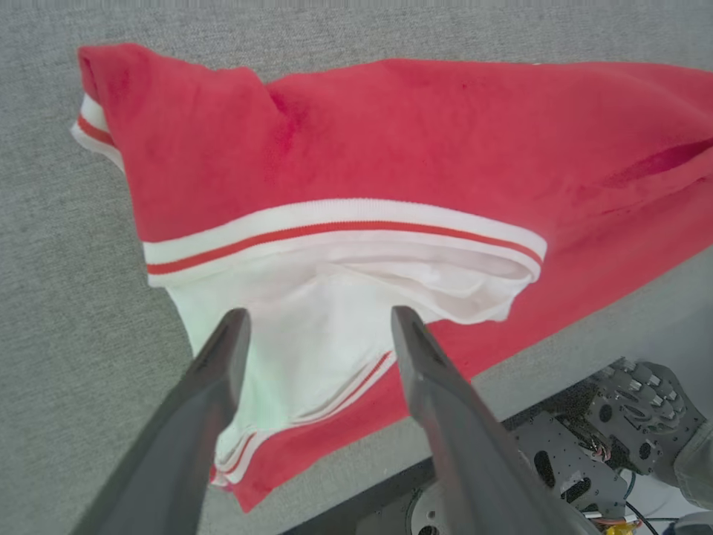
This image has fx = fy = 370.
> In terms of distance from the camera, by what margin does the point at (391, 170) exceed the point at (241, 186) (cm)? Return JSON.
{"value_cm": 2.4}
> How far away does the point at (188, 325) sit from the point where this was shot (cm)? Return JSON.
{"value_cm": 13.3}
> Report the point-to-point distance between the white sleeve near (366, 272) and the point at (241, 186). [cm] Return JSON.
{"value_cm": 5.8}
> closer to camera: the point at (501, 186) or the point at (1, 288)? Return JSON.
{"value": "point at (1, 288)"}
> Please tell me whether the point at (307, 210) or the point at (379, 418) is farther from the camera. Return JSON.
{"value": "point at (379, 418)"}
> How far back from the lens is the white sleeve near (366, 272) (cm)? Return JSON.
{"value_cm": 14.8}
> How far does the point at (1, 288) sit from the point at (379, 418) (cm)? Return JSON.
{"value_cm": 17.0}
